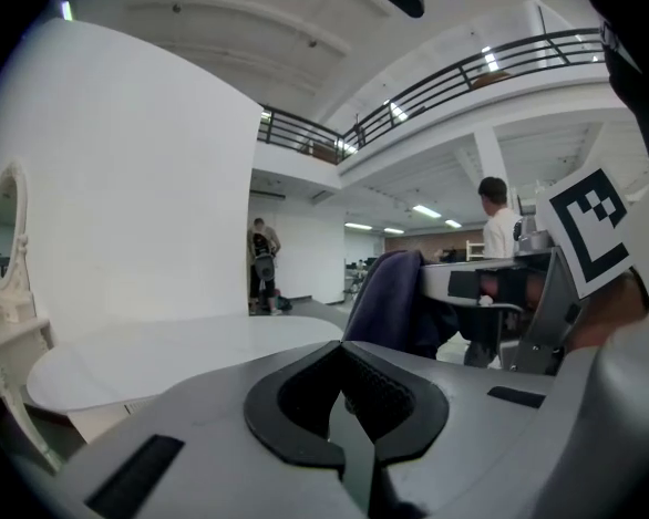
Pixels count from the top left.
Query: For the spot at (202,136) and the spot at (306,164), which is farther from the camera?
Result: The spot at (306,164).
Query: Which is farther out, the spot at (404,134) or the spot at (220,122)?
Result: The spot at (404,134).
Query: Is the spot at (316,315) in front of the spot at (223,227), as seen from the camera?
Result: No.
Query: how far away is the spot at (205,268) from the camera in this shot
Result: 29.2 inches.
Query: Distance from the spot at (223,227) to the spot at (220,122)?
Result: 24.2 inches.
